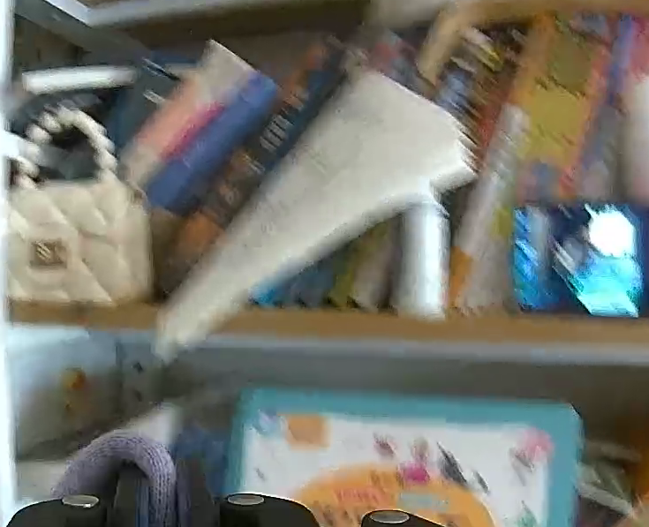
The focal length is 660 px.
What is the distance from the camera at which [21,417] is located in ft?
1.636

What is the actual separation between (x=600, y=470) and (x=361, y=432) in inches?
7.56

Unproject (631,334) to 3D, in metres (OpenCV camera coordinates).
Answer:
(0.190, 0.038, 0.371)

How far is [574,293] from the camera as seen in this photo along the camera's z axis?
0.403m

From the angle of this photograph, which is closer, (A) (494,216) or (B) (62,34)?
(A) (494,216)

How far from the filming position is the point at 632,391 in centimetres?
54.0

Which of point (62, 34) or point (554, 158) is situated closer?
point (554, 158)

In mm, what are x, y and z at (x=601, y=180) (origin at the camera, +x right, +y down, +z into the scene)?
(200, -60, 438)

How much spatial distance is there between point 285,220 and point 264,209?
0.028 m

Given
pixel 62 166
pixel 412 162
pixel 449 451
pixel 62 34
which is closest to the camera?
pixel 412 162

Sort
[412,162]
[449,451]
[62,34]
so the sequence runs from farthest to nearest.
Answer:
[62,34] > [449,451] > [412,162]

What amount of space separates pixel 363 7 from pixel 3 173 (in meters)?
0.331

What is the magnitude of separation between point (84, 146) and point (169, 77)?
85mm

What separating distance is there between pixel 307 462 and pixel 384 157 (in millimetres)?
208

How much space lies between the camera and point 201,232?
1.569 ft

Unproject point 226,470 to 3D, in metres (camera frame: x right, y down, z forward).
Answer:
(-0.066, 0.145, 0.444)

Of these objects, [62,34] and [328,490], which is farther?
[62,34]

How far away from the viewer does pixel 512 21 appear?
0.460 meters

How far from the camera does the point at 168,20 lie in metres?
0.571

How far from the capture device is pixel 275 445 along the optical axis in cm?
44.2

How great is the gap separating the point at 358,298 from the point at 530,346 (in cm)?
13.2

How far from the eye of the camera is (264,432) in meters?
0.446

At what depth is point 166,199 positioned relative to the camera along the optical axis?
0.487 metres
